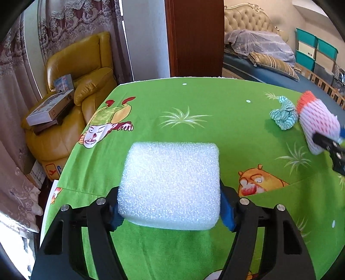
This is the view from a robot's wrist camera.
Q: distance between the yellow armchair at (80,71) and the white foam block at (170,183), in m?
Around 1.428 m

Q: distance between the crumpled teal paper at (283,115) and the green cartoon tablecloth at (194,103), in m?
Around 0.167 m

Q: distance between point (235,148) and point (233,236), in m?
Around 0.108 m

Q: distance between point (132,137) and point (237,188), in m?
Around 0.154 m

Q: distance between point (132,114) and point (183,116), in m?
Around 0.091 m

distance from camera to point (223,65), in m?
Around 1.363 m

